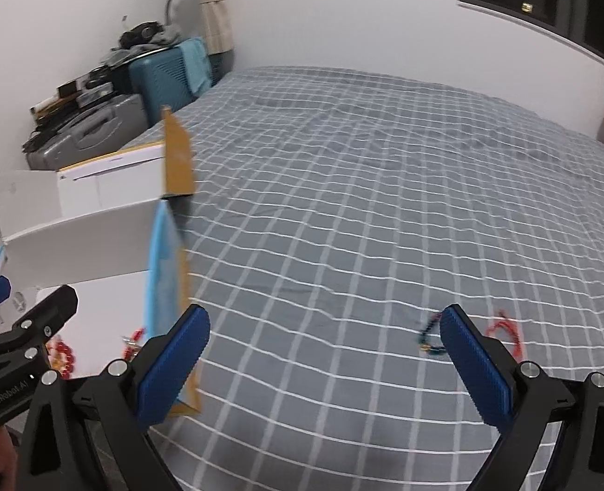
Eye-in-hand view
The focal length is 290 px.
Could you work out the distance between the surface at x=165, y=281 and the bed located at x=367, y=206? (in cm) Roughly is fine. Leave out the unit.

36

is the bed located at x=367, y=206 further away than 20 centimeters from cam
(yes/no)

yes

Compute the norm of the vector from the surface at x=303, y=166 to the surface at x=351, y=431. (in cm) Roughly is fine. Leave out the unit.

52

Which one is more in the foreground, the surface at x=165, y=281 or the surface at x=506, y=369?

surface at x=506, y=369

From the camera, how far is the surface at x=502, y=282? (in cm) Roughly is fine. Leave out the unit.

36

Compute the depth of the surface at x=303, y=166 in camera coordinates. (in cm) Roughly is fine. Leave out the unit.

61

